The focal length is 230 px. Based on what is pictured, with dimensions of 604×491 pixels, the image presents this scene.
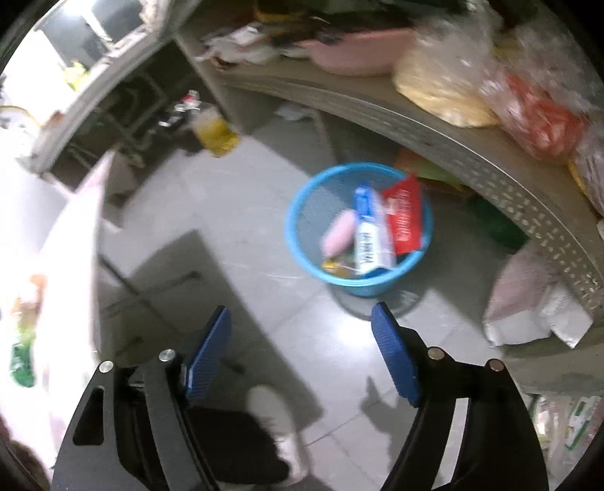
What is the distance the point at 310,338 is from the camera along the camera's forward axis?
0.529m

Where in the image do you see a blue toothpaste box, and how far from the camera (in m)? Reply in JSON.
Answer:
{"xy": [368, 223], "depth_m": 0.391}

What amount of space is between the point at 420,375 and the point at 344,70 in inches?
18.14

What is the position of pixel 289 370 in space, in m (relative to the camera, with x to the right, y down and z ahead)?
(-0.024, 0.291, 0.510)

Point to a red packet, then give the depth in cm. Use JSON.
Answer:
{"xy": [406, 219], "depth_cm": 35.1}

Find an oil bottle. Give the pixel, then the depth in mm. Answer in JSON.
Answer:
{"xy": [213, 128], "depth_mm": 927}

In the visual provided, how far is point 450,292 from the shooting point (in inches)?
17.70

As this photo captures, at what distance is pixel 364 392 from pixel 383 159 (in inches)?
25.80

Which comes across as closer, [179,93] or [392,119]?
[392,119]

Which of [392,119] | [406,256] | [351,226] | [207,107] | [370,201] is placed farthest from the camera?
[207,107]

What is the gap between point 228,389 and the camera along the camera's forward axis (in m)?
0.533

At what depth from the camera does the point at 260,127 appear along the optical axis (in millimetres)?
1041

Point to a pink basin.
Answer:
(355,52)

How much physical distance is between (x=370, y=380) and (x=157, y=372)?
0.489 m

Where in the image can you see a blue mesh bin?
(302,241)

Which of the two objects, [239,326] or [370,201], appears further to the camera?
[239,326]

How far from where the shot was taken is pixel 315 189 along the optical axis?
44.6 cm

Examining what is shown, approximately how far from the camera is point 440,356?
0.226ft

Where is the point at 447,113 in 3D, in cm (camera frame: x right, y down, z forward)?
(18.7, -17.1, 21.1)

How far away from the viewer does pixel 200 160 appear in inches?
44.23

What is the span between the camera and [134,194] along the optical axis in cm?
133.2

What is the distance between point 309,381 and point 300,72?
0.706 m

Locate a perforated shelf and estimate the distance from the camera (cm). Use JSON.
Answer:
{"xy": [471, 150], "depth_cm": 19.6}
